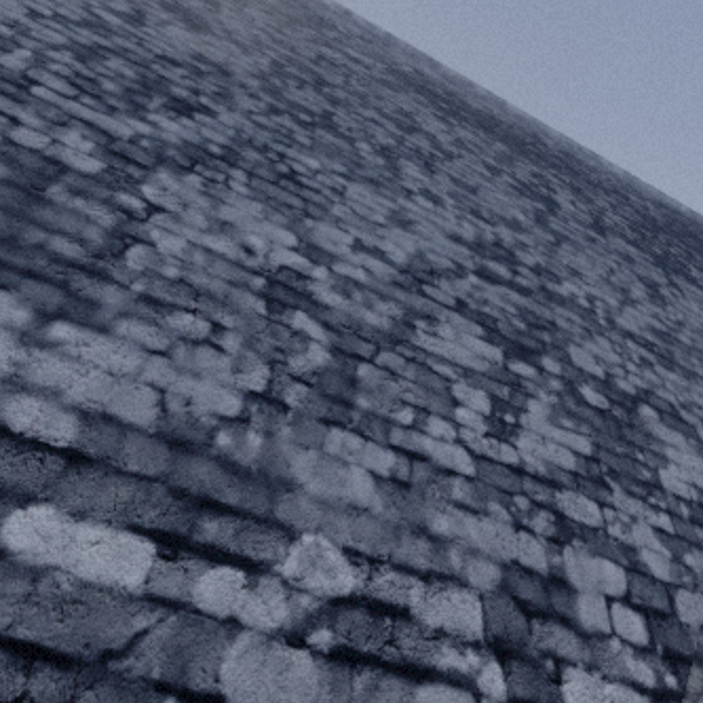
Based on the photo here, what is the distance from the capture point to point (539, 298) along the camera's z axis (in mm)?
5699

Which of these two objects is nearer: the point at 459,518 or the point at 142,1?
the point at 459,518

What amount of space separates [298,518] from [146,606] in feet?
2.50

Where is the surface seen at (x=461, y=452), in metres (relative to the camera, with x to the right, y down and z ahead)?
(0.66, 0.57, 4.04)

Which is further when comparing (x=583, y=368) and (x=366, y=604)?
(x=583, y=368)

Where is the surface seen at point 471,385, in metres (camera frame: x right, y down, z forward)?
(0.81, 0.20, 4.49)

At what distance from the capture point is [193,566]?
2.91 metres

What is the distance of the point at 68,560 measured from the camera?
8.90 ft

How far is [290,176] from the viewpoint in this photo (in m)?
5.08

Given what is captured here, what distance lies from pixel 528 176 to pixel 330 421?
511 centimetres

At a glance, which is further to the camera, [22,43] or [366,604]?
[22,43]

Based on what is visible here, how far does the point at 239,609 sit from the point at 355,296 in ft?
7.16

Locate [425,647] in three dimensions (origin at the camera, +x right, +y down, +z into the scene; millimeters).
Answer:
(343, 1273, 3159)

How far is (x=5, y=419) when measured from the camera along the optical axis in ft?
9.60

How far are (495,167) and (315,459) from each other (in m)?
4.92

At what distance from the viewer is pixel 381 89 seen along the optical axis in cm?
733

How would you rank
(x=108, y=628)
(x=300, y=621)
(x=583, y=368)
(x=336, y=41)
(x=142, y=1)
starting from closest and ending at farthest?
(x=108, y=628), (x=300, y=621), (x=583, y=368), (x=142, y=1), (x=336, y=41)

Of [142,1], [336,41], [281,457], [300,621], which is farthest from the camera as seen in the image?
[336,41]

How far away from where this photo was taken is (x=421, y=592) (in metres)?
3.32

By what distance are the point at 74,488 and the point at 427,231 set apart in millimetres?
3523

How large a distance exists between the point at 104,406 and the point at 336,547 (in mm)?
1224

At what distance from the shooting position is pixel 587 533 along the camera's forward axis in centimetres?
411

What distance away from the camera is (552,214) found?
7.10 metres
